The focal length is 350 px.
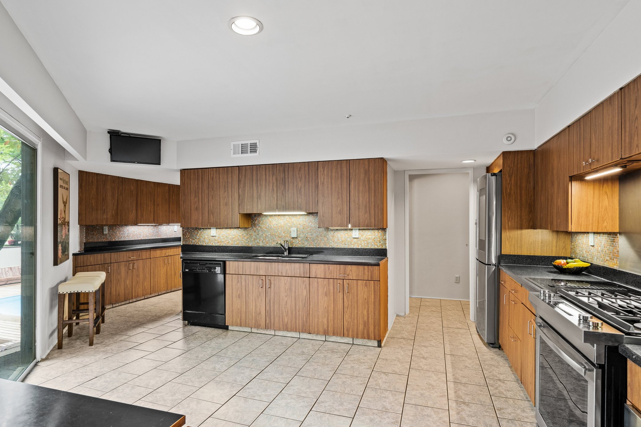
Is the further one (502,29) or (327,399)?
(327,399)

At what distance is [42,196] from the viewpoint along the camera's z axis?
3618mm

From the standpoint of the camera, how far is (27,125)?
314 centimetres

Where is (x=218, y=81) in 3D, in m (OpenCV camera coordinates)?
(-0.87, -1.13, 2.99)

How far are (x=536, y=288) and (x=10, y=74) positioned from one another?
143 inches

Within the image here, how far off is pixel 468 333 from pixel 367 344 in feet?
4.45

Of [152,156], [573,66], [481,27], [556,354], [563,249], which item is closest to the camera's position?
[556,354]

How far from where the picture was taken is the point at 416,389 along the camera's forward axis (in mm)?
2868

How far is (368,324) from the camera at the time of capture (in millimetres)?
3892

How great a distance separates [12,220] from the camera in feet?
9.55

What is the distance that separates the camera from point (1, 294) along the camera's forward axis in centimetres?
267

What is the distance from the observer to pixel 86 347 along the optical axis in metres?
3.84

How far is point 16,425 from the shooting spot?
841mm

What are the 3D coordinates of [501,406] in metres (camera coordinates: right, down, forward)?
(1.36, 1.46, 2.58)

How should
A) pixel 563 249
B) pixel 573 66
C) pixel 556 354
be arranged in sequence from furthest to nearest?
pixel 563 249 > pixel 573 66 > pixel 556 354

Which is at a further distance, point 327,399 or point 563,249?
point 563,249

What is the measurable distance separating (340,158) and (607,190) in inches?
104

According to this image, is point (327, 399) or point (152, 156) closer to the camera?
point (327, 399)

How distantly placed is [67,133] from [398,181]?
4.13 metres

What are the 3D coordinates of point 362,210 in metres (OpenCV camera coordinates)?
(0.51, -0.03, 4.29)

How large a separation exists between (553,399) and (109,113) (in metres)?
4.61

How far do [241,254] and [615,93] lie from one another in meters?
4.39

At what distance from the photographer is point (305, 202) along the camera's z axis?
4.55 m
